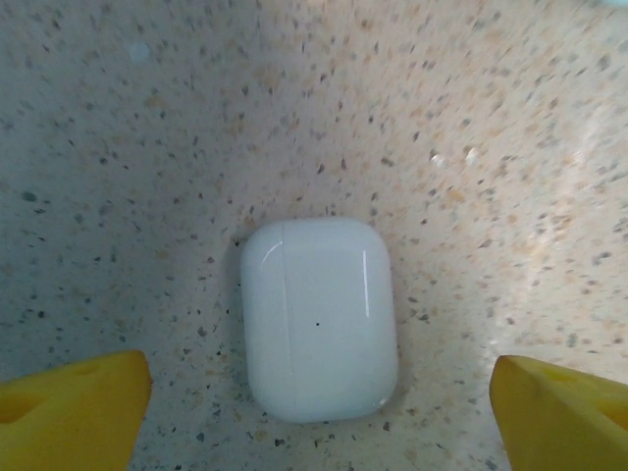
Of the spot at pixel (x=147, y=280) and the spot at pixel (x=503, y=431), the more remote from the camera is the spot at pixel (x=147, y=280).
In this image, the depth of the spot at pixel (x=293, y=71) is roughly 12.9 centimetres.
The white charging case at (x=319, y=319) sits 11.2 centimetres from the camera.
